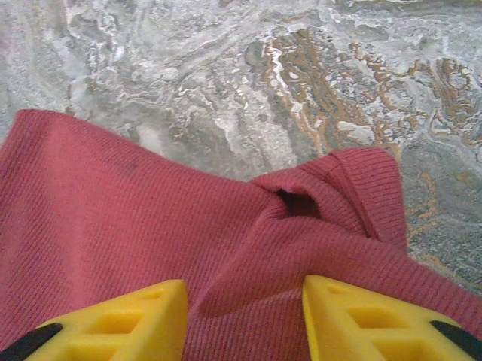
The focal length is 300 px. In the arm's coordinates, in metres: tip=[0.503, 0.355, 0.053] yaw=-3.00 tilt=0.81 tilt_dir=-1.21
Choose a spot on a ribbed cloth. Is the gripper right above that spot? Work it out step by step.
Ribbed cloth: at (106, 219)
Going straight down, the gripper lands at: (248, 291)
Offset right in the picture ~ -0.063 m
Offset up in the picture ~ 0.030 m
Picture right, in the arm's axes = (cos(yaw), sin(yaw)) = (cos(-3.00), sin(-3.00)) = (-0.990, -0.141)
Picture up, in the arm's axes = (-sin(yaw), cos(yaw)) = (0.141, -0.990)
Move = offset right * picture right + offset up * picture up = -0.063 * (-0.990, -0.141) + 0.030 * (0.141, -0.990) = (0.067, -0.021) m
Target = tip + move = (0.503, 0.355) + (0.067, -0.021) = (0.570, 0.334) m
Length of the move = sqrt(0.067**2 + (-0.021)**2) = 0.070 m
Lined up (within 0.02 m)? 0.070 >= 0.02, so no
